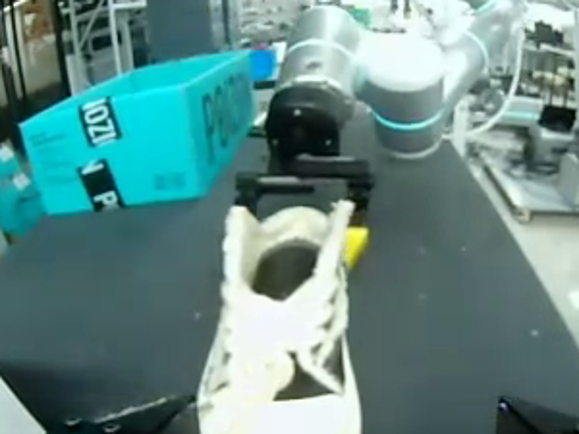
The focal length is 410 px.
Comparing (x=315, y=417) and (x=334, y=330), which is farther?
(x=334, y=330)

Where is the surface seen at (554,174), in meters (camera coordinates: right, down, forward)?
(1.565, -0.296, 2.066)

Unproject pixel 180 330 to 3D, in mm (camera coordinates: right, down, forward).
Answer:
(-93, 92, 324)

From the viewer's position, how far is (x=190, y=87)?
495 millimetres

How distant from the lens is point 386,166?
1.961ft

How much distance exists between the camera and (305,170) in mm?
393

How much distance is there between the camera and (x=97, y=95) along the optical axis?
74.8 cm

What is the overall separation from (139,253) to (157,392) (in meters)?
0.204

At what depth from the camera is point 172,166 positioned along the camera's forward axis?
1.727ft

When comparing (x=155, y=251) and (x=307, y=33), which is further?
(x=307, y=33)

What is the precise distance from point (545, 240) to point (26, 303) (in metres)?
1.925

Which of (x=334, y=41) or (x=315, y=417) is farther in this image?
(x=334, y=41)

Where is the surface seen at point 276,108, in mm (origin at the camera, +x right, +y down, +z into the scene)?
(-13, -102, 379)

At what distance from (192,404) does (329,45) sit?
465 mm

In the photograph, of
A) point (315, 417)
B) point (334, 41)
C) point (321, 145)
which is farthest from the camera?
point (334, 41)

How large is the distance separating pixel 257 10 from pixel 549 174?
3350mm

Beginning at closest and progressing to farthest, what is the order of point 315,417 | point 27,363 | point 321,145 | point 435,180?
1. point 315,417
2. point 27,363
3. point 321,145
4. point 435,180

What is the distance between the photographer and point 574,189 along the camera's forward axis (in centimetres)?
167.5

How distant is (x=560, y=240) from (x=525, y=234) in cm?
18.3

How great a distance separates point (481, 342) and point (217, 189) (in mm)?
402

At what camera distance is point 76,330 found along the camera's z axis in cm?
33.2

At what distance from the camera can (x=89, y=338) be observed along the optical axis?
12.71 inches

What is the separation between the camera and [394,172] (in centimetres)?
57.3
